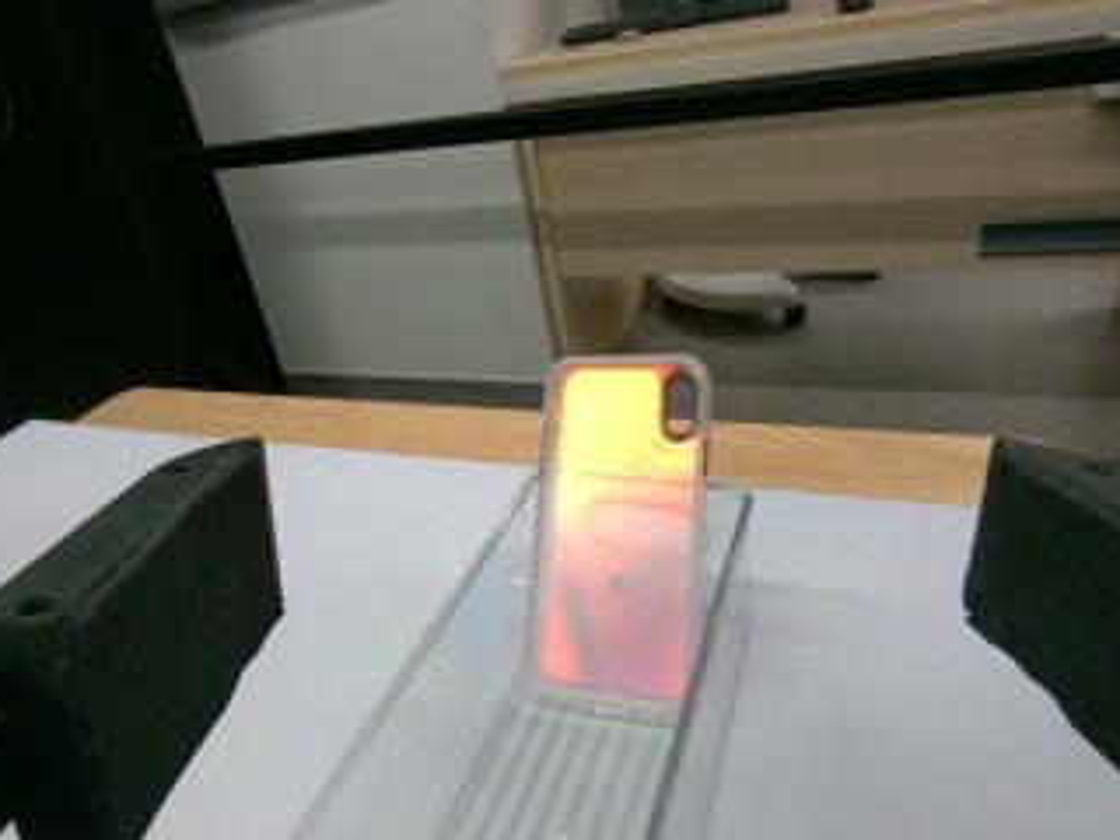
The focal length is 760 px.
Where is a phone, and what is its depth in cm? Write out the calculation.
Position in the image: (628, 400)
Endpoints: (612, 711), (629, 358)
Apparent size = √((629 - 612)² + (711 - 358)²) = 353 px
Physical size ≈ 14.9 cm
Depth = focal length × physical size / apparent size = 760 × 14.9 / 353 = 32.1 cm
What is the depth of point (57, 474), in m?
0.583
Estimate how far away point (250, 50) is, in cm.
152.4
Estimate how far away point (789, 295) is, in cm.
188.6
